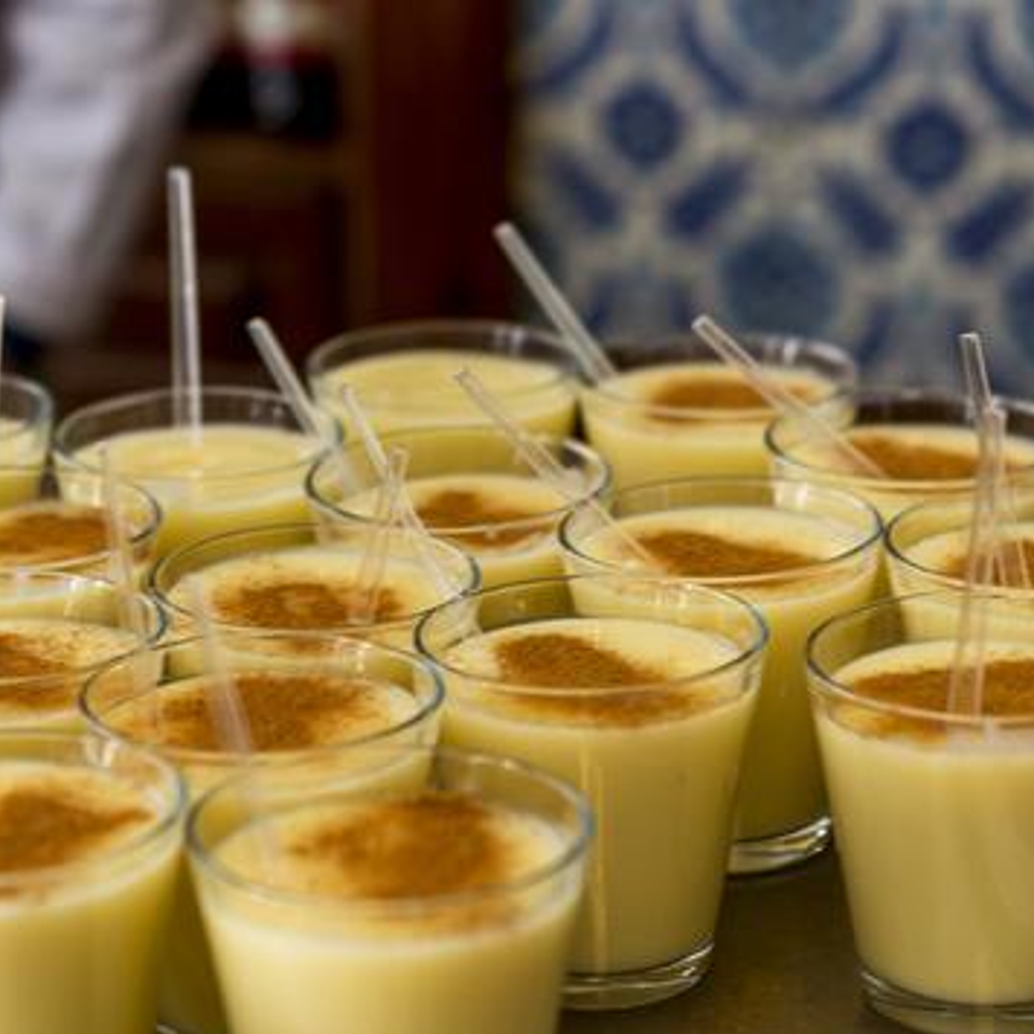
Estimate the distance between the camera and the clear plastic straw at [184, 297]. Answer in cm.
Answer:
93.2cm.
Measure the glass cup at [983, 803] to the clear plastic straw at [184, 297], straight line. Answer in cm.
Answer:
28.1cm.
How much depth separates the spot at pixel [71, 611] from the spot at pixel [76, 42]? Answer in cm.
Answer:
57.1cm.
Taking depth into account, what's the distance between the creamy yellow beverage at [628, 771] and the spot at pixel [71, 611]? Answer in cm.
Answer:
13.8cm.
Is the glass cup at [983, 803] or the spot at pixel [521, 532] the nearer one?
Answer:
The glass cup at [983, 803].
